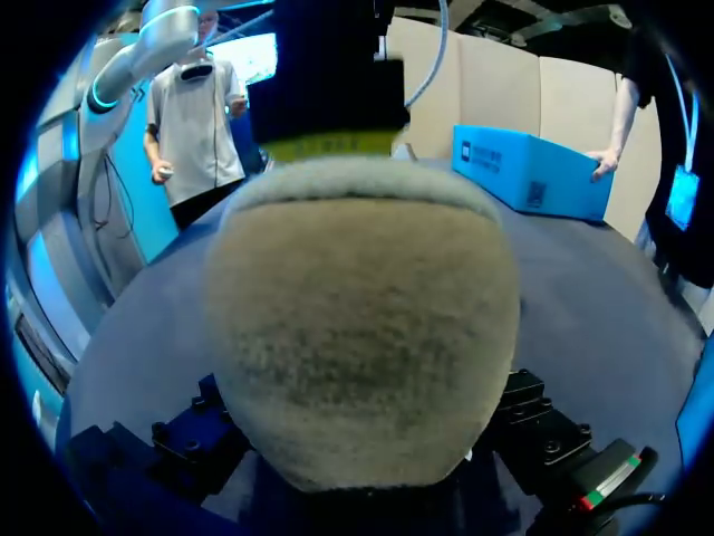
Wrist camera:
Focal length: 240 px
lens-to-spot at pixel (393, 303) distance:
4.4 cm
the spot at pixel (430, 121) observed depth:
155.4 cm
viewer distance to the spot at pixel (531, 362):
12.6 cm
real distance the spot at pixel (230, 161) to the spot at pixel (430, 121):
150.7 cm
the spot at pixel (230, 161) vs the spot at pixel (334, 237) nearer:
the spot at pixel (334, 237)
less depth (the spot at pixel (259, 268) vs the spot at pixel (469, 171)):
the spot at pixel (259, 268)
